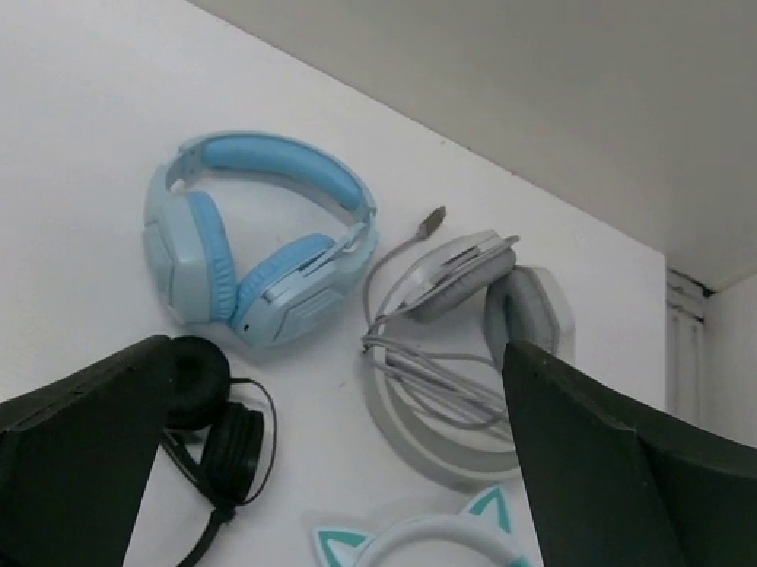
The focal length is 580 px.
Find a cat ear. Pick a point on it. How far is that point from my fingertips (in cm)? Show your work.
Where the fingertips would meet: at (335, 350), depth ≈ 14.9 cm
Cat ear: at (337, 547), depth ≈ 42.1 cm
Forward = object depth - fingertip depth = 42.1 - 14.9 = 27.2 cm
Right of the fingertips ≈ -1.0 cm
Down from the fingertips ≈ 18.1 cm
Straight-line distance = sqrt(forward^2 + right^2 + down^2) = sqrt(27.2^2 + (-1.0)^2 + 18.1^2) = 32.7 cm
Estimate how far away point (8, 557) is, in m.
0.080
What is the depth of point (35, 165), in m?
0.502
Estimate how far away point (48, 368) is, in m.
0.430
